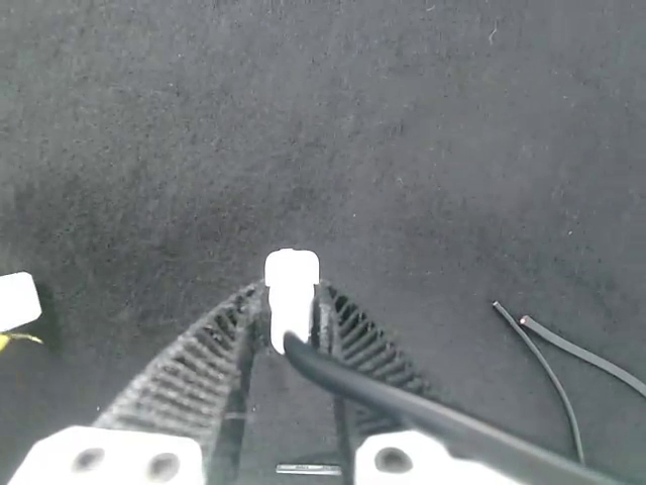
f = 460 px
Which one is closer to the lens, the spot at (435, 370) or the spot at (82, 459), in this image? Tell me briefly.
The spot at (82, 459) is closer to the camera.
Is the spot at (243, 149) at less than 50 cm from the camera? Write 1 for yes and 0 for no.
1
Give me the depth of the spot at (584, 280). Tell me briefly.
About 22.0 cm from the camera.
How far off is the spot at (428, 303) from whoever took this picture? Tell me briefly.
21.6 cm or so.
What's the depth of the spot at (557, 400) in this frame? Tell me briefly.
It's about 22.0 cm away.
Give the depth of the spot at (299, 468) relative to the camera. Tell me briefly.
Estimated at 21.4 cm.
